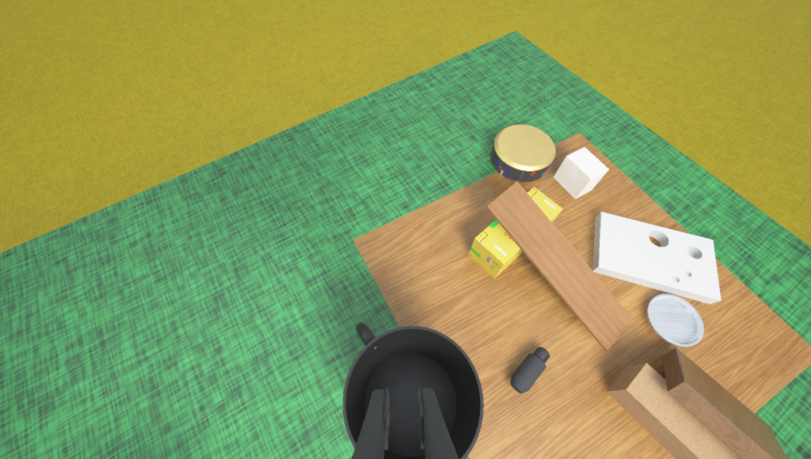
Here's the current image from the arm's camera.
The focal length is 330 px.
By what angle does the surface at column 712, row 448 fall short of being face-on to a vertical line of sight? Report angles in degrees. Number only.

0

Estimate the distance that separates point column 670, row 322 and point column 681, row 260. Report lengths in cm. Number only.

7.8

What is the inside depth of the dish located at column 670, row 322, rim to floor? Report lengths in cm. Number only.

0.7

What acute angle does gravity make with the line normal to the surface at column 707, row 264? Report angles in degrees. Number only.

0

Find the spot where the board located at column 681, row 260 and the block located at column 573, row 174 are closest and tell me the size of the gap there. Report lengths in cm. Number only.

3.5

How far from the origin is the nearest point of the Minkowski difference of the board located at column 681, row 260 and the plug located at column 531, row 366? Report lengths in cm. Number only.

12.5

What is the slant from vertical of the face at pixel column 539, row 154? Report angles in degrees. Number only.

90

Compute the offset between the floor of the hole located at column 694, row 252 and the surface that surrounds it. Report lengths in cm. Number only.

1.2

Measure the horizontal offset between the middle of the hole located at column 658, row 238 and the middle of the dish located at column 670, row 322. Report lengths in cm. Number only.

9.9

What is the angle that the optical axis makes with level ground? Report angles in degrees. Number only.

61

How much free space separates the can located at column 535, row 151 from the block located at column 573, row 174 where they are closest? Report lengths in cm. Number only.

1.2

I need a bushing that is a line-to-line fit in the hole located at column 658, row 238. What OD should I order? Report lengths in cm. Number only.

2.4

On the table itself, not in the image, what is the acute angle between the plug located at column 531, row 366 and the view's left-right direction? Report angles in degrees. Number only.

45

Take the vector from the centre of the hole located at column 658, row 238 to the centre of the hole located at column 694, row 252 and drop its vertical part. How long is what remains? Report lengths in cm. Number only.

4.1

